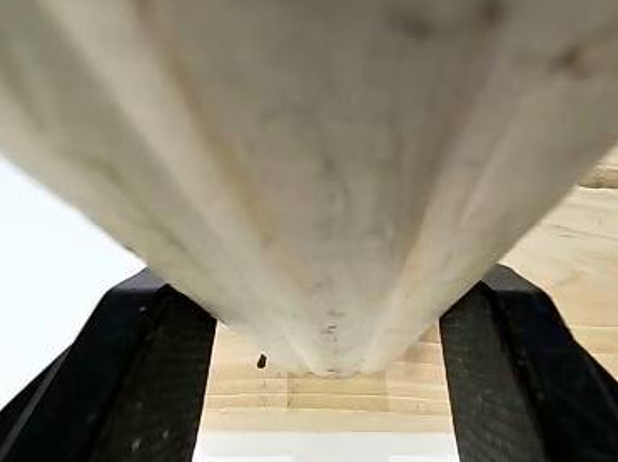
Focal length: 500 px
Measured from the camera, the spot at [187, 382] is 7.7 cm away.
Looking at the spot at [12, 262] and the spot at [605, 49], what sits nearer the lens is the spot at [605, 49].
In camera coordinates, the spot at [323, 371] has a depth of 11.2 cm.
